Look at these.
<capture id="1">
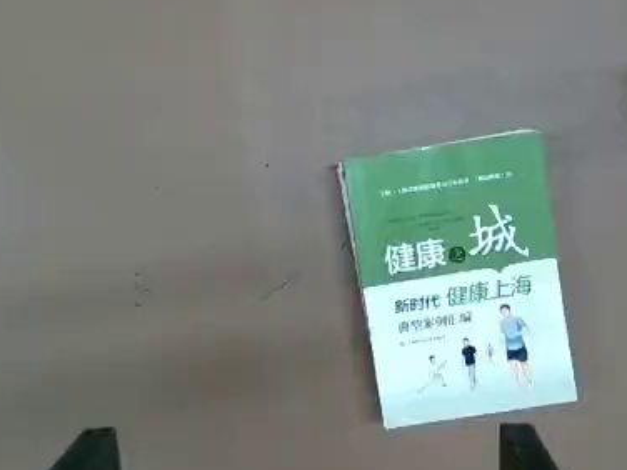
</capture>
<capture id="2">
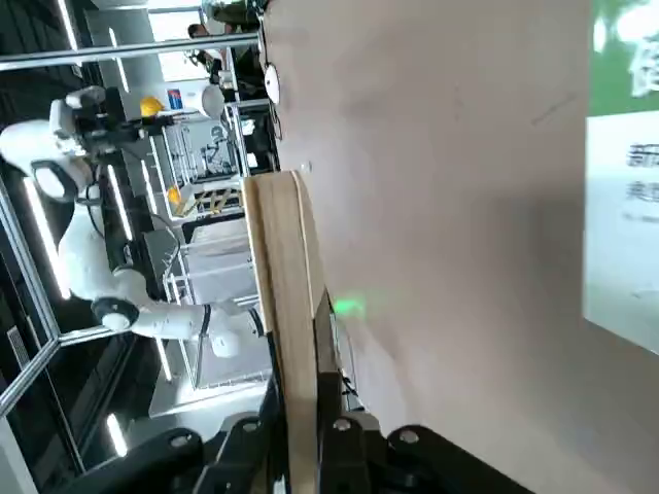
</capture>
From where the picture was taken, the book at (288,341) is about 13 cm away.
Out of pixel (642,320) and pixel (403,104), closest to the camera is pixel (642,320).
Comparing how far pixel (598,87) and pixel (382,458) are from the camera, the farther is pixel (598,87).
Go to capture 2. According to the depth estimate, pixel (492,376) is 45 cm from the camera.
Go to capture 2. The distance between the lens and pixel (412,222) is 58 cm.
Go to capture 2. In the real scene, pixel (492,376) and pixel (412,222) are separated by 24 cm, point to point.
